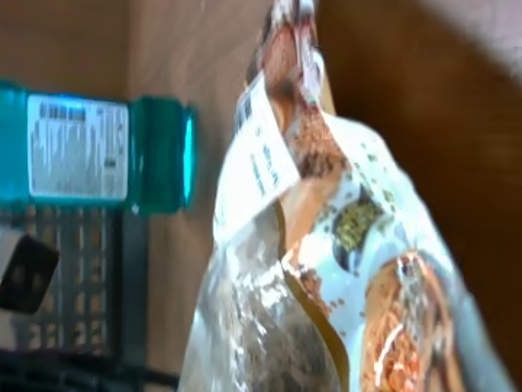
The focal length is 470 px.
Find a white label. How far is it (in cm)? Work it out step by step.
Pixel: (77, 128)
Endpoints: (76, 197), (78, 100)
Span in pixels = √((78 − 76)² + (197 − 100)²) = 97 px
Real span ≈ 5.6 cm
Distance from the camera = focal length × real span / span in pixels = 470 × 5.6 / 97 = 27.1 cm
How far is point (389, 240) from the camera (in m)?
0.085
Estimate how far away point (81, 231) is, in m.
0.496
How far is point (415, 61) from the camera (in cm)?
9.5
